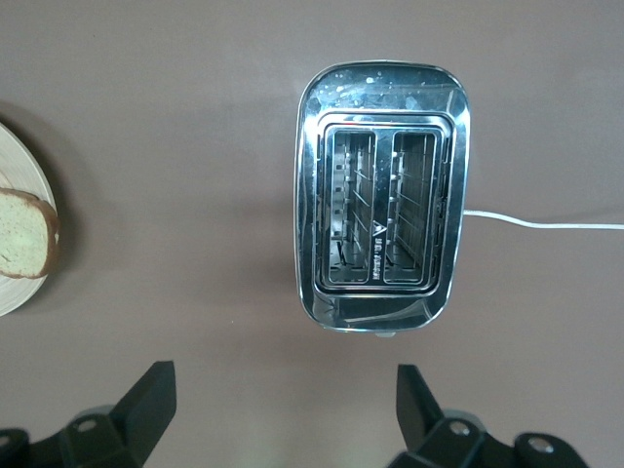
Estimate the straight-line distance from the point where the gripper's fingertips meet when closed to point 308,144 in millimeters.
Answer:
216

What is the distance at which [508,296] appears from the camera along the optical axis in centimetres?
56.4

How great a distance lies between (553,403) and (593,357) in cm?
9.8

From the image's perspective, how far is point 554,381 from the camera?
0.601 metres

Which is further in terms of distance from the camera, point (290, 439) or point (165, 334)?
point (290, 439)

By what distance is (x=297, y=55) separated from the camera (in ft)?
1.559

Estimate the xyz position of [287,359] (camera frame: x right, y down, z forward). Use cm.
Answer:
(-4.2, 19.1, 58.2)

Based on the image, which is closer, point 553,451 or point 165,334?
point 553,451

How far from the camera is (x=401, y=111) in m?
0.319

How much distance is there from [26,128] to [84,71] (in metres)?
0.110

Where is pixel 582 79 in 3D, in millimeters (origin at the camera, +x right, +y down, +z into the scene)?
(351, -205, 489)

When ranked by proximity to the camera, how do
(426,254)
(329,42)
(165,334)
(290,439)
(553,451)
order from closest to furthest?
(553,451) < (426,254) < (329,42) < (165,334) < (290,439)

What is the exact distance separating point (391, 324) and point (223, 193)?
287mm

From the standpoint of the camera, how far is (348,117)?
320 millimetres

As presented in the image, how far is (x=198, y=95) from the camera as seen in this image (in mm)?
485

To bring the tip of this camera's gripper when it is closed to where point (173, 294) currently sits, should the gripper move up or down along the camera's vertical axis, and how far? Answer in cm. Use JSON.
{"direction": "down", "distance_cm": 2.7}

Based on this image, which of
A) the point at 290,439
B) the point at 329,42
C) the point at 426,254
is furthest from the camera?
the point at 290,439

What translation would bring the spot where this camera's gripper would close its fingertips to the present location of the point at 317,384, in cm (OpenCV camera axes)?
(1.5, 17.6, 43.1)

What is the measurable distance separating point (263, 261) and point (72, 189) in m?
0.279

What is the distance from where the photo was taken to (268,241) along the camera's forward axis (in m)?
0.535

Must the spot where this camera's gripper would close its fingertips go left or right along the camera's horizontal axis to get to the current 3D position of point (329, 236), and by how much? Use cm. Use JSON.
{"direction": "right", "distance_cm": 2.4}

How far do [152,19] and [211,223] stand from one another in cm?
26.6

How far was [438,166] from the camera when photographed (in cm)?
33.4

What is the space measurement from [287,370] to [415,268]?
31.0 cm

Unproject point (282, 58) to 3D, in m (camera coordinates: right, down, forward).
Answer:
(-0.041, -0.224, 0.476)

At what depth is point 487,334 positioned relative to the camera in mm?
579

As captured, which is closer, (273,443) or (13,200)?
(13,200)
